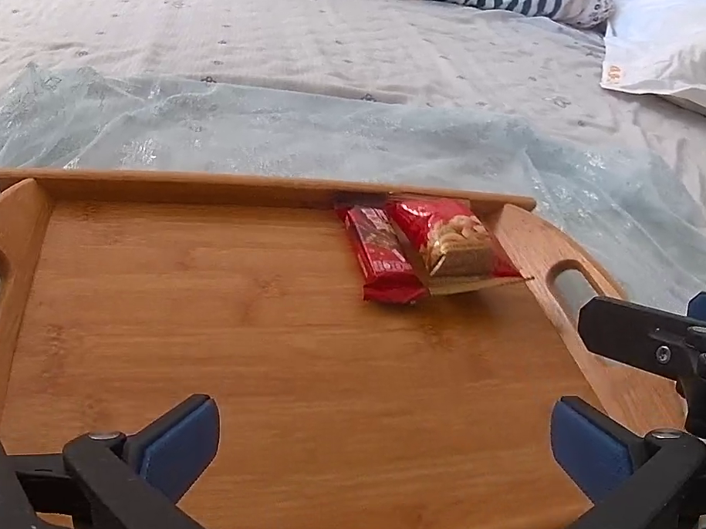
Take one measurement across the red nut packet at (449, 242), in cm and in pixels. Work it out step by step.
Physical size ~ 4.2 cm
Opposite edges: (422, 258), (483, 224)
Apparent size = sqrt((483 - 422)**2 + (258 - 224)**2) = 70 px
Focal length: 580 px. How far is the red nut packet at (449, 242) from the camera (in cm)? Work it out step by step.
Depth = focal length * physical size / apparent size = 580 * 4.2 / 70 = 34.8 cm
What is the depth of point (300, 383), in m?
0.258
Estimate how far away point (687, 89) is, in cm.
89.7
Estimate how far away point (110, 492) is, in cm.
7.4
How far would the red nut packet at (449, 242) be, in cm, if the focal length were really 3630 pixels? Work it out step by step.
Depth = focal length * physical size / apparent size = 3630 * 4.2 / 70 = 217.8 cm
